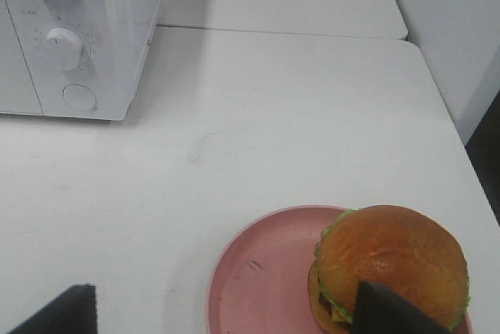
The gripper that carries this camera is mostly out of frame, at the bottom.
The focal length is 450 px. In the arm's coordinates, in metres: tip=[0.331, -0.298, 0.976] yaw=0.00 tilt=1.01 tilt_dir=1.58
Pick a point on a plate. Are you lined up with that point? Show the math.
Plate: pixel (253, 306)
Spot straight below the gripper: below the picture
Offset right in the picture: about 0.027 m
Offset up in the picture: about 0.113 m
Picture right, in the arm's axes = (cos(yaw), sin(yaw)) = (cos(0.00), sin(0.00)) = (1.000, 0.000)
Picture up, in the arm's axes = (-sin(yaw), cos(yaw)) = (0.000, 1.000)
Move = offset right * picture right + offset up * picture up = 0.027 * (1.000, 0.000) + 0.113 * (0.000, 1.000) = (0.027, 0.113) m
New position = tip + move = (0.331, -0.298) + (0.027, 0.113) = (0.358, -0.185) m
Length of the move = sqrt(0.027^2 + 0.113^2) = 0.116 m
Lined up (within 0.02 m)? 0.116 >= 0.02, so no
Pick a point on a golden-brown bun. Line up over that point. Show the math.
Golden-brown bun: pixel (392, 253)
Spot straight below the gripper: below the picture
Offset right in the picture: about 0.111 m
Offset up in the picture: about 0.101 m
Picture right, in the arm's axes = (cos(yaw), sin(yaw)) = (cos(0.00), sin(0.00)) = (1.000, 0.000)
Picture up, in the arm's axes = (-sin(yaw), cos(yaw)) = (0.000, 1.000)
Move = offset right * picture right + offset up * picture up = 0.111 * (1.000, 0.000) + 0.101 * (0.000, 1.000) = (0.111, 0.101) m
New position = tip + move = (0.331, -0.298) + (0.111, 0.101) = (0.442, -0.197) m
Length of the move = sqrt(0.111^2 + 0.101^2) = 0.150 m
Lined up to begin with (within 0.02 m)? 0.150 >= 0.02, so no
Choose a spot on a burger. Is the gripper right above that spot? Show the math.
Burger: pixel (387, 270)
Spot straight below the gripper: below the picture
Offset right in the picture: about 0.106 m
Offset up in the picture: about 0.090 m
Picture right, in the arm's axes = (cos(yaw), sin(yaw)) = (cos(0.00), sin(0.00)) = (1.000, 0.000)
Picture up, in the arm's axes = (-sin(yaw), cos(yaw)) = (0.000, 1.000)
Move = offset right * picture right + offset up * picture up = 0.106 * (1.000, 0.000) + 0.090 * (0.000, 1.000) = (0.106, 0.090) m
New position = tip + move = (0.331, -0.298) + (0.106, 0.090) = (0.437, -0.208) m
Length of the move = sqrt(0.106^2 + 0.090^2) = 0.139 m
Lined up (within 0.02 m)? 0.139 >= 0.02, so no
